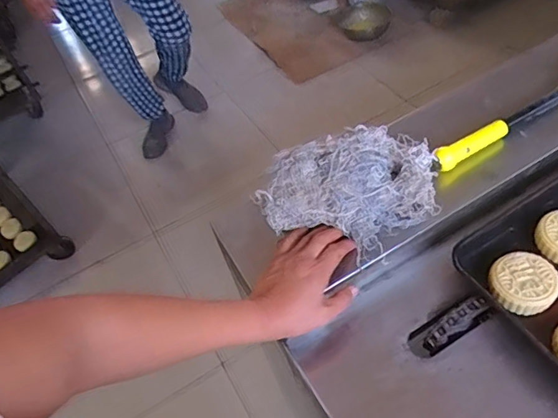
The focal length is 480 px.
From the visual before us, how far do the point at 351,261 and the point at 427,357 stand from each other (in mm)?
137

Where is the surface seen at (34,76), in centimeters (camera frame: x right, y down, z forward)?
(-107.6, -58.5, 210.6)

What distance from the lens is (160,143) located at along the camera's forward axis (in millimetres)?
2083

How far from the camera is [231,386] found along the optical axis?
1.375 m

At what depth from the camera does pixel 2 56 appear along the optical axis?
2.009 m

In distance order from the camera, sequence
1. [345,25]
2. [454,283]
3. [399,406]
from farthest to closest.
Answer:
[345,25] > [454,283] > [399,406]

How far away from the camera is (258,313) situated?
0.497 meters

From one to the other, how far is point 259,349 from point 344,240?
0.920 metres

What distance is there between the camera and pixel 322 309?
1.685 feet

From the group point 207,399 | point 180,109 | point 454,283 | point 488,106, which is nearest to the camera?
point 454,283

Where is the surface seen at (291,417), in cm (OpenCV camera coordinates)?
(3.3, 56.3, 128.9)

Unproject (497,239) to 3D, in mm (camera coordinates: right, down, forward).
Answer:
(272, 38, 596)

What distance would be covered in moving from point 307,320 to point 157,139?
1722 millimetres

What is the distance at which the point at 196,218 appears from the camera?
1.727m

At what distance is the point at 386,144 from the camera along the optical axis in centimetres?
63.0

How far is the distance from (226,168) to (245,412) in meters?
1.079

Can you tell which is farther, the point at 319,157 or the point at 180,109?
the point at 180,109

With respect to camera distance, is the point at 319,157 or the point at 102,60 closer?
the point at 319,157

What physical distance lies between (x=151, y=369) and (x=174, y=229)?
1338 millimetres

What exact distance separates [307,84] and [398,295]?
1.859 meters

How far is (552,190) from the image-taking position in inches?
24.43

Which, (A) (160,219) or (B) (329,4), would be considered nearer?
(A) (160,219)

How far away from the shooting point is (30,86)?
2134mm
